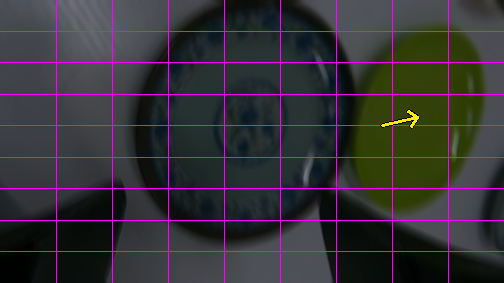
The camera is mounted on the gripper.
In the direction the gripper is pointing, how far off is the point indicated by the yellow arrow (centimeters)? 13.1
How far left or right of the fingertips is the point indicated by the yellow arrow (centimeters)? 15.6 to the right
